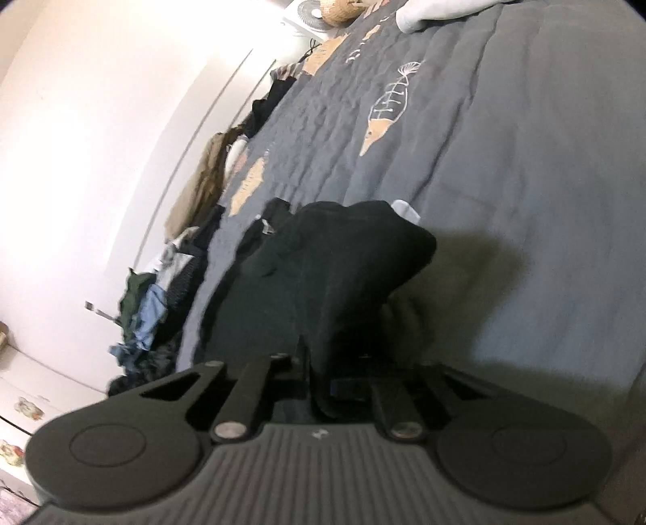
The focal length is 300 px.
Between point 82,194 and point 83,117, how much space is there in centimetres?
51.5

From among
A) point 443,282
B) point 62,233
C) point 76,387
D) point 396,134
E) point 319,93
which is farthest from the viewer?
point 76,387

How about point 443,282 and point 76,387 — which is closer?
point 443,282

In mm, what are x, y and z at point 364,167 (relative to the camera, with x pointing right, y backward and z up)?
(43, -274, 100)

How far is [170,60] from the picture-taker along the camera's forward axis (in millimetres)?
1344

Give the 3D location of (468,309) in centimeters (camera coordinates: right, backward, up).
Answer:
(7.2, -13.3, -1.9)

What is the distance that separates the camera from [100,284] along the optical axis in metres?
1.714

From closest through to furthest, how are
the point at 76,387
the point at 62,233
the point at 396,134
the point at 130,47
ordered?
the point at 396,134 < the point at 130,47 < the point at 62,233 < the point at 76,387

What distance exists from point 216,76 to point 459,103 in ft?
5.951

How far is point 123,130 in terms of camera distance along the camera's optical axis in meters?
1.414

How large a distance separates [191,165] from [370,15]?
135.0 cm

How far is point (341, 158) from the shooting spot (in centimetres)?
33.7

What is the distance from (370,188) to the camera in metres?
0.253

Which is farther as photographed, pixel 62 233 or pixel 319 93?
pixel 62 233

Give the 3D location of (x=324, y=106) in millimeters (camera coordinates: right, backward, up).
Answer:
(10, -491, 302)

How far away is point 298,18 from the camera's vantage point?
4.107 feet

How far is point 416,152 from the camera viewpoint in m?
0.212

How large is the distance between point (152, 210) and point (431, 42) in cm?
181.0

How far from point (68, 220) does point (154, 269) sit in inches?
46.14

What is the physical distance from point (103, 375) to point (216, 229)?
78.68 inches

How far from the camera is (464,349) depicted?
127mm

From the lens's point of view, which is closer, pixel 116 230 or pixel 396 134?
pixel 396 134

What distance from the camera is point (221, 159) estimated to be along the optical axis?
1.417 metres
